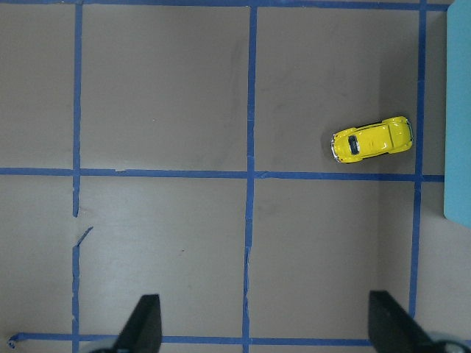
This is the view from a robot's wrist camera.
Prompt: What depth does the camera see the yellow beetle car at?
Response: 44.8 centimeters

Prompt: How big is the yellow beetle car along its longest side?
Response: 10.9 centimeters

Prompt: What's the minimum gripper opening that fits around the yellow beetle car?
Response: 4.1 centimeters

